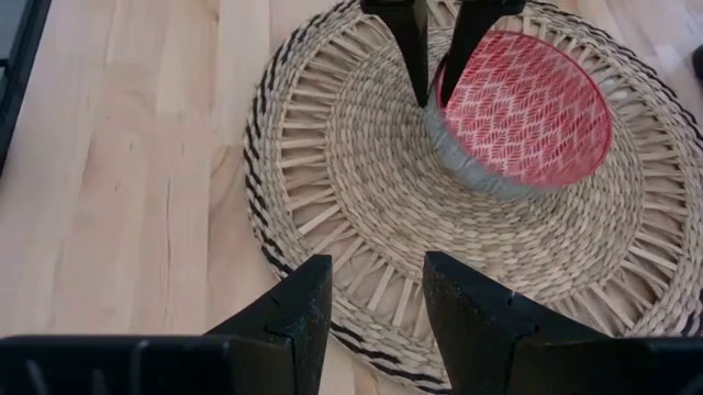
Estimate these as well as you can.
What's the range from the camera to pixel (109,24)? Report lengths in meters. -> approximately 0.313 m
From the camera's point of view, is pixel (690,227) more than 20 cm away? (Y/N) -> Y
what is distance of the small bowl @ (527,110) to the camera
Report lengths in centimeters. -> approximately 26.3 cm
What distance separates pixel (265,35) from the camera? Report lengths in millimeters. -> approximately 318 mm
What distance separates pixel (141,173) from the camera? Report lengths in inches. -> approximately 10.2 in
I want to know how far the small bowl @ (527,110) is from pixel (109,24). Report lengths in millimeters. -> approximately 361 mm
